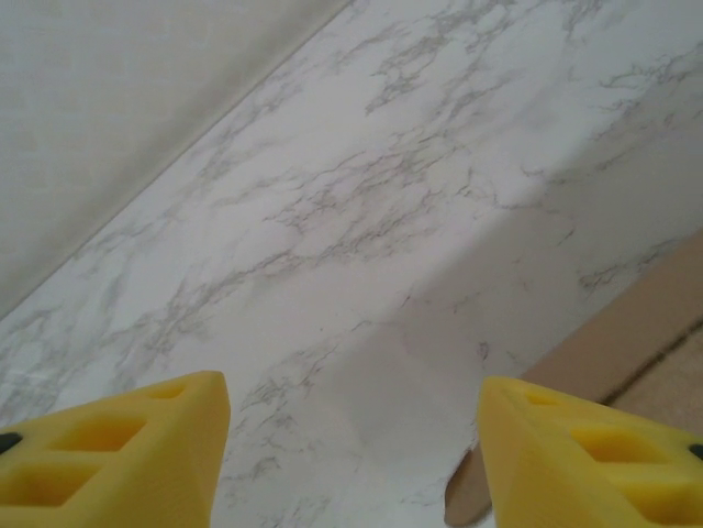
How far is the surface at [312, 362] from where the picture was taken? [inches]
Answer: 13.9 inches.
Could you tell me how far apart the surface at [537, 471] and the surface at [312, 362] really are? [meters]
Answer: 0.298 meters.
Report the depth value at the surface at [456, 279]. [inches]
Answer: 13.2 inches.
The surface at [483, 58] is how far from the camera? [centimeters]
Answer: 41.9 centimeters.
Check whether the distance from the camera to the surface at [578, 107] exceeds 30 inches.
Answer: No.
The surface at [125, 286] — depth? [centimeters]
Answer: 48.3 centimeters.
